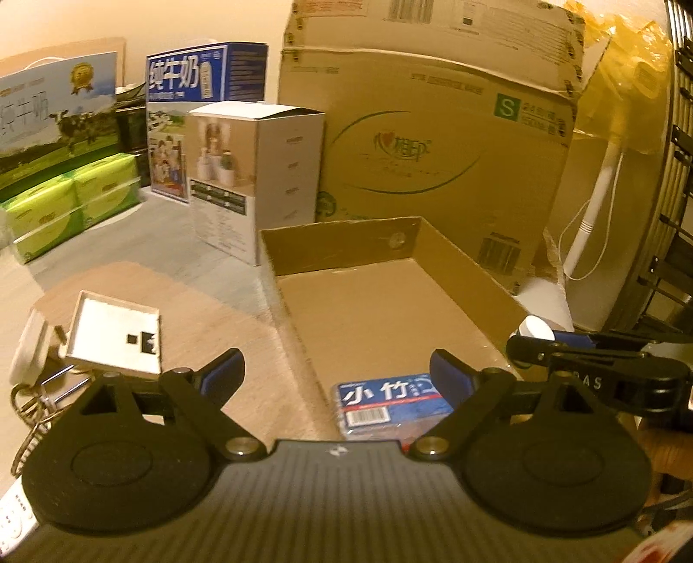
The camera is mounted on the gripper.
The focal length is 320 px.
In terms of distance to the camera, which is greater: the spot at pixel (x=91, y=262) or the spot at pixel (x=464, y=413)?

spot at pixel (x=91, y=262)

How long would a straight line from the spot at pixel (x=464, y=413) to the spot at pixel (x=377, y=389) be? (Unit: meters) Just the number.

0.16

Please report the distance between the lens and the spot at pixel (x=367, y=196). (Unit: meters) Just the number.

0.43

